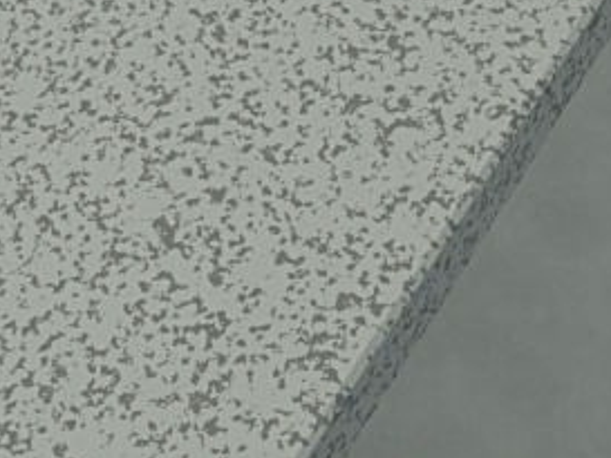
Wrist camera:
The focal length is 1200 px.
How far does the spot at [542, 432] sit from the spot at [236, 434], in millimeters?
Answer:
767 millimeters.
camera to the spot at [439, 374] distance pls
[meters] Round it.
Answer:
1.05 meters.
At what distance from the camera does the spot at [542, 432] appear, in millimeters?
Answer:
1006 millimeters.
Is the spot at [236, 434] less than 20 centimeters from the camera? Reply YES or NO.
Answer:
NO.
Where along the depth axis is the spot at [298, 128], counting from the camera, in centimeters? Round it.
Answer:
33 centimeters.
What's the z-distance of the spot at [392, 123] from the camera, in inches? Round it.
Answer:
13 inches.
